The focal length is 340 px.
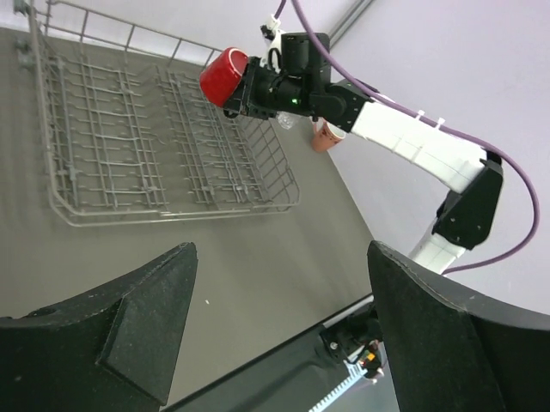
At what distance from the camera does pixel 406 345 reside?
0.334 ft

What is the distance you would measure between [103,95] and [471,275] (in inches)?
37.01

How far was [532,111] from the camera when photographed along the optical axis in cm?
70.7

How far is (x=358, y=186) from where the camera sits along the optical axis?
1035mm

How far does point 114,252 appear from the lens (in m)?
0.53

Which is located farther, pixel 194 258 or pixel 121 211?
pixel 121 211

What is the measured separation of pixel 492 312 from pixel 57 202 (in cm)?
58.5

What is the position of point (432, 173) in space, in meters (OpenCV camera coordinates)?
(0.218, -0.047, 0.476)

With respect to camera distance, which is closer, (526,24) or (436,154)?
(436,154)

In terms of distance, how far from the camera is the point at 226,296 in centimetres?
60.5

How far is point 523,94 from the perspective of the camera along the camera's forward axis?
71.3cm

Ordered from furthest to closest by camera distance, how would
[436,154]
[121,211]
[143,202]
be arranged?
[143,202] → [121,211] → [436,154]

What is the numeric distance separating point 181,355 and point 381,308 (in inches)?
18.49

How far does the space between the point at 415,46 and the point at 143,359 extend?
3.203 ft

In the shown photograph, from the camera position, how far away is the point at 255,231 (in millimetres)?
718

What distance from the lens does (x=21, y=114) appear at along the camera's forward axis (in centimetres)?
54.2

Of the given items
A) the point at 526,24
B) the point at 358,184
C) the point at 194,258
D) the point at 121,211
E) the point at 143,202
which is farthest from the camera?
the point at 358,184

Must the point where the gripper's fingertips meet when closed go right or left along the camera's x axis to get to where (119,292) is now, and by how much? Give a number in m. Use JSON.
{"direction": "left", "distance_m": 0.044}

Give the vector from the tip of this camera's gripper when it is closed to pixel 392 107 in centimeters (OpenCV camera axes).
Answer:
(16.2, -16.2, 33.2)

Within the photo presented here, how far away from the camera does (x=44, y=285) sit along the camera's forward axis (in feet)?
1.48

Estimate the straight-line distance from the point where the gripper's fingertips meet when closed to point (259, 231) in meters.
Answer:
0.58

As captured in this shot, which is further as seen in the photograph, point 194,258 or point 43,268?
point 43,268

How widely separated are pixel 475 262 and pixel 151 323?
0.91m

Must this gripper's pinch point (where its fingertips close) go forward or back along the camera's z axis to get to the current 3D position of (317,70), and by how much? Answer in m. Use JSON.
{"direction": "forward", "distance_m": 0.340}

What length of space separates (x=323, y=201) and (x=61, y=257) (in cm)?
61.6

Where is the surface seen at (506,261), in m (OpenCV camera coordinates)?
(0.537, 0.130, 0.786)

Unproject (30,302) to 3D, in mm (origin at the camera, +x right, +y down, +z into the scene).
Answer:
(-327, 126, 435)
